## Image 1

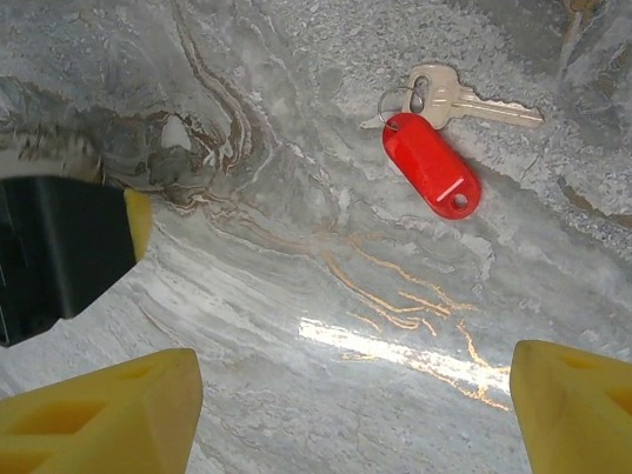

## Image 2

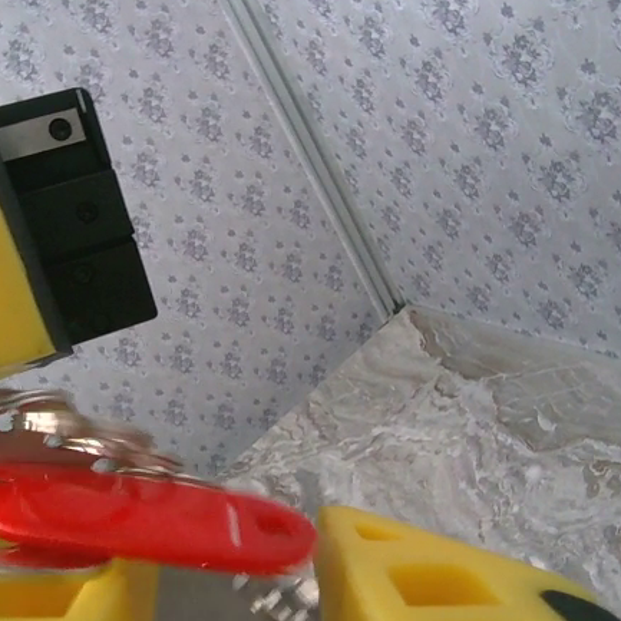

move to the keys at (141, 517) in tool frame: 12 mm left, 18 mm up and 14 mm back
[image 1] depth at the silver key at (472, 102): 175 mm
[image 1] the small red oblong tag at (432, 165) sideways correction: 31 mm right
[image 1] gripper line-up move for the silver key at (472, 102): 46 mm right and 28 mm up
